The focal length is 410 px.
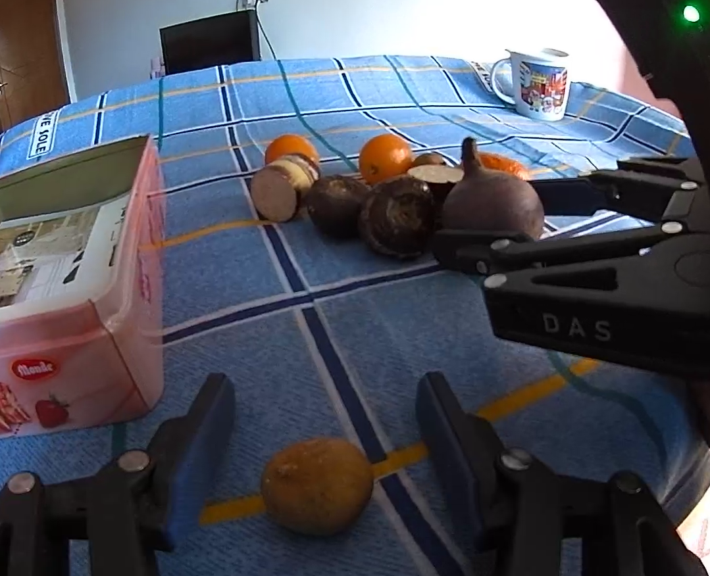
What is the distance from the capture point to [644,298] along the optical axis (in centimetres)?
7.5

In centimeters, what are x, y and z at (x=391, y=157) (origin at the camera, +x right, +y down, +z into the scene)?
(2.5, -8.4, 25.0)

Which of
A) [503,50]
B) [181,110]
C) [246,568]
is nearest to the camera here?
[246,568]

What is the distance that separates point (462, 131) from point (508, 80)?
0.756 feet

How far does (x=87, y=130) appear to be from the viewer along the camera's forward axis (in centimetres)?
36.2

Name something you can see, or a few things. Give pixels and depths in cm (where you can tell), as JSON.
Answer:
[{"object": "pink biscuit tin", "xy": [7, 304]}, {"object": "small yellow-brown fruit", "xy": [318, 485], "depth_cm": 8.1}]

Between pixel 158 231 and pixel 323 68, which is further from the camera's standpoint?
pixel 323 68

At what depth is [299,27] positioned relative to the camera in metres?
1.444

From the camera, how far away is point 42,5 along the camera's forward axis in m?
2.339

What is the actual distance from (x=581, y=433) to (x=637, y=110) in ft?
1.705

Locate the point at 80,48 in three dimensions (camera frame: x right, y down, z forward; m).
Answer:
(-2.583, -2.313, 2.673)

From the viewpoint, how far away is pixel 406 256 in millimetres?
189

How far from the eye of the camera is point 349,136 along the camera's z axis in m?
0.357

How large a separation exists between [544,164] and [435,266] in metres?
0.195

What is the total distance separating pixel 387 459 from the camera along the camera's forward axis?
0.107m

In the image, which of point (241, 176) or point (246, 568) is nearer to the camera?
point (246, 568)

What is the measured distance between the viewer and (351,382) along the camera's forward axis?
13.1 cm

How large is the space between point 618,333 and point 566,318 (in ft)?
0.049
